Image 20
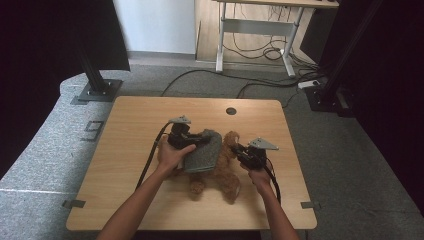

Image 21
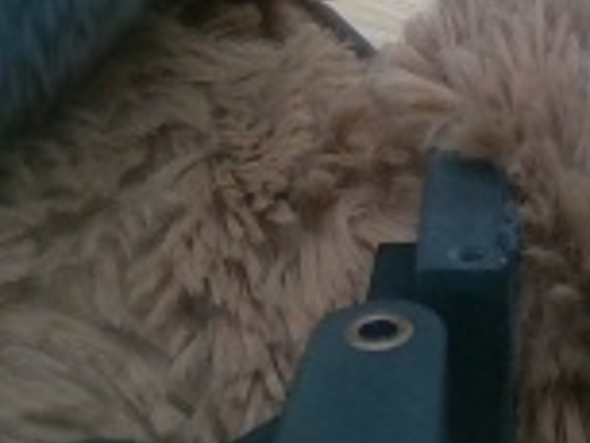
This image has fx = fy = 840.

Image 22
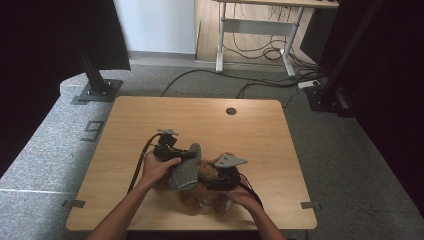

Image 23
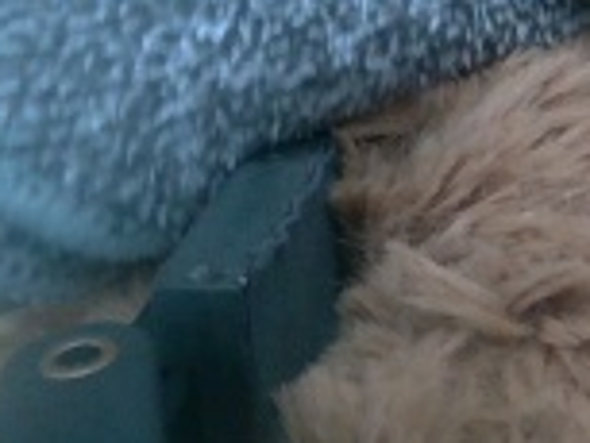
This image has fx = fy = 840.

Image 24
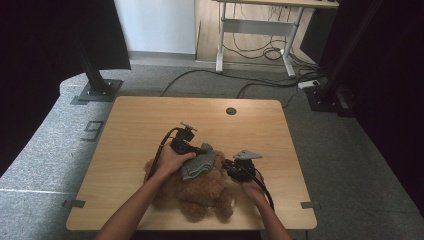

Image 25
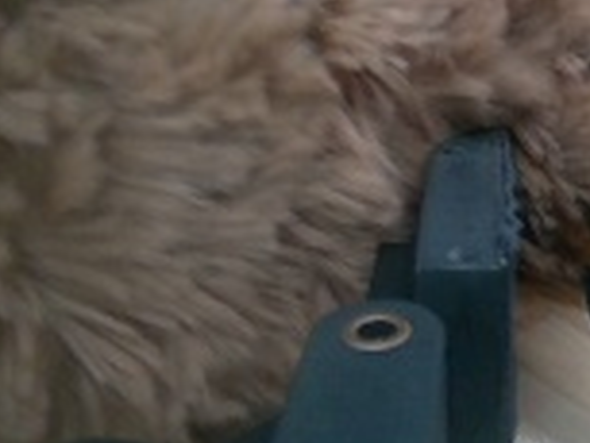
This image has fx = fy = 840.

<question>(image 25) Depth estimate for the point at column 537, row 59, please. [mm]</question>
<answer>96 millimeters</answer>
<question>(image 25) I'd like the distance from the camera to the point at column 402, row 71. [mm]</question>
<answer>93 millimeters</answer>
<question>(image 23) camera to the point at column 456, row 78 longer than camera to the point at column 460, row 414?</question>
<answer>yes</answer>
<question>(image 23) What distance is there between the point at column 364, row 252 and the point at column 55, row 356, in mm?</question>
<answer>33 millimeters</answer>
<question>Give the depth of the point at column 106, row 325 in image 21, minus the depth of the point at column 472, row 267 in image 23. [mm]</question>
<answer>28 millimeters</answer>
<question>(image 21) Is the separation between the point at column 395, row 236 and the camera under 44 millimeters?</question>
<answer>no</answer>
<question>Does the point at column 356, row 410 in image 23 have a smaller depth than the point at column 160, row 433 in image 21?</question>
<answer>yes</answer>
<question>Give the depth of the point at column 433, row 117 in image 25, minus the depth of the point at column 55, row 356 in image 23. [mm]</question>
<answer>22 millimeters</answer>
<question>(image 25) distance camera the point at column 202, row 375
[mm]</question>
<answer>89 millimeters</answer>
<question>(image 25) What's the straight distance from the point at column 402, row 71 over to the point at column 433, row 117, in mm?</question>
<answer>6 millimeters</answer>
